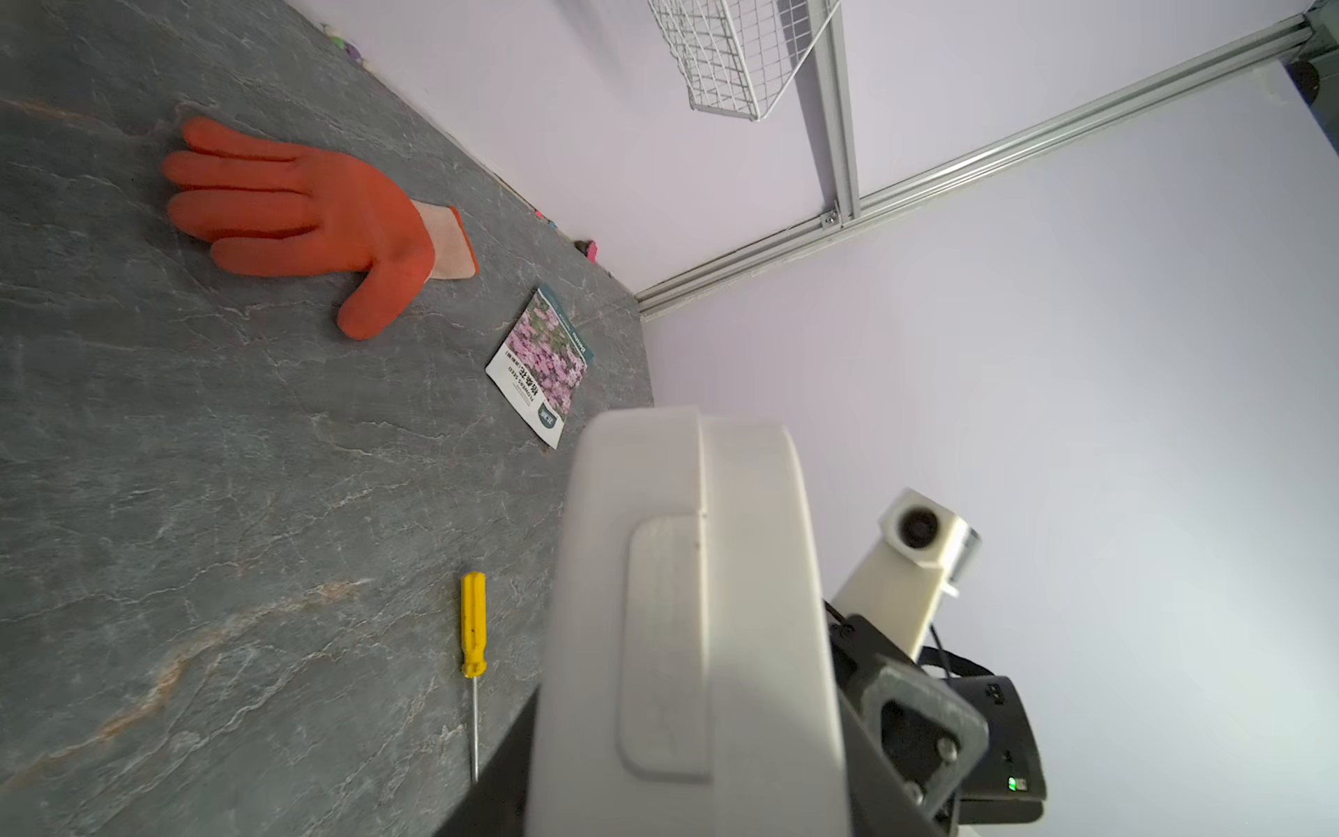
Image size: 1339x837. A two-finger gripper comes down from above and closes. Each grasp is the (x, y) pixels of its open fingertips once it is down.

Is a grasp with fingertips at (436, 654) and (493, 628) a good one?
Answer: Yes

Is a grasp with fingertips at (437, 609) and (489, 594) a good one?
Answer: Yes

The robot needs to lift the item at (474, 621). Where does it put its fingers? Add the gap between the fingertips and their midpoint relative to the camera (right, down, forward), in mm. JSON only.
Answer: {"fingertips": [[439, 630], [490, 617]], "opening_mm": 47, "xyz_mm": [-159, 149, 357]}

